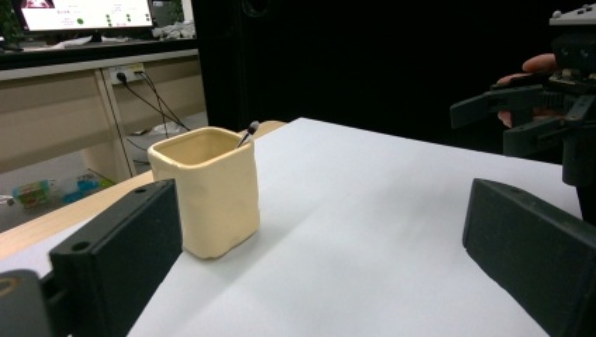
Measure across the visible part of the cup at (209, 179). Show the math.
Actual size: about 13.1 cm
Edges: (194, 131), (232, 247)
Apparent size = sqrt((232 - 194)^2 + (247 - 131)^2) = 122 px
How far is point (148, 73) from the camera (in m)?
1.576
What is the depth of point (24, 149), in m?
1.272
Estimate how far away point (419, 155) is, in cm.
53.5
